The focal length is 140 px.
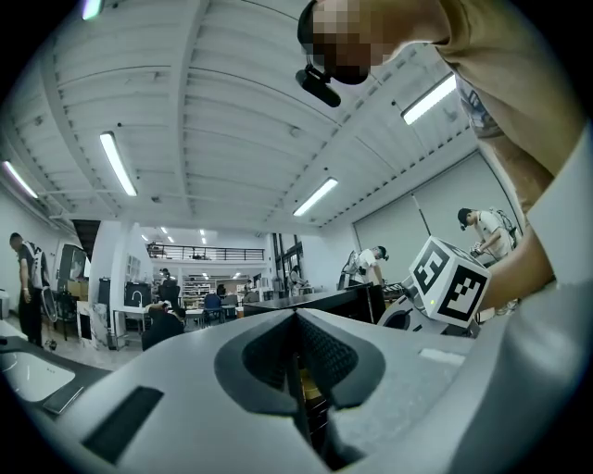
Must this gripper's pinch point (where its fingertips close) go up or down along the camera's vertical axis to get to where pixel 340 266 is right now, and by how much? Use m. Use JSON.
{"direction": "down", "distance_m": 0.748}

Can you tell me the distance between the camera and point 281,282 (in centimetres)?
484.1

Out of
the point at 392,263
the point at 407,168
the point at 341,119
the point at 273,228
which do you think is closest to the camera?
the point at 341,119

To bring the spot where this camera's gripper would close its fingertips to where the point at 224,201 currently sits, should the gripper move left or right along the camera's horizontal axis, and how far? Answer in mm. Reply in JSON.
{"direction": "left", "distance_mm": 1333}

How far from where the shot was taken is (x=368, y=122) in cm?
141.0

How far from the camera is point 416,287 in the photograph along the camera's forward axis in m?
0.14

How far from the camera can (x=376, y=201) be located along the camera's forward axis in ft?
9.94

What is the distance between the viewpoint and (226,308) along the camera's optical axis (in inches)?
124.25

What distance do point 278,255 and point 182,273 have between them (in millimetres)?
3484

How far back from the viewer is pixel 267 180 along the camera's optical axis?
234.6 cm

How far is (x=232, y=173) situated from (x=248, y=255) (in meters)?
3.26

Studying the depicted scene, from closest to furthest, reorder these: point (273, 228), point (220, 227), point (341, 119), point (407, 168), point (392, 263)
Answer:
point (341, 119), point (407, 168), point (392, 263), point (220, 227), point (273, 228)

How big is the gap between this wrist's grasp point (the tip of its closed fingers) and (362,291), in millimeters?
472

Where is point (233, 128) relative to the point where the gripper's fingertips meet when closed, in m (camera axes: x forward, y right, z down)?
(1.232, -0.762, -1.384)

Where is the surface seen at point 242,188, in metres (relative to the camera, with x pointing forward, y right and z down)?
(2.412, -0.989, -0.930)

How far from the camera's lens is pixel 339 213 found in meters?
3.89

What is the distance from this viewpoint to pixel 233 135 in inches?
56.68

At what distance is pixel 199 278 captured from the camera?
4.36m

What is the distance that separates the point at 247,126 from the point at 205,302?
387.1cm

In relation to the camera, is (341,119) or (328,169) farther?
(328,169)

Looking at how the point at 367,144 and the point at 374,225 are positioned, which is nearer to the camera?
the point at 367,144

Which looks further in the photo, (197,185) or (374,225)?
(374,225)

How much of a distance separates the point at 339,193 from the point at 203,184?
8.996ft

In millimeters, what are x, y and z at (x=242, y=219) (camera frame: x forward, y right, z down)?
(3419, -1364, -478)

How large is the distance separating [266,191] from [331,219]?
2321 mm

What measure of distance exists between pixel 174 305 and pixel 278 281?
126.51 inches

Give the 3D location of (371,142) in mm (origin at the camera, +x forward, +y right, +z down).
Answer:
(1740, 1150, -1480)
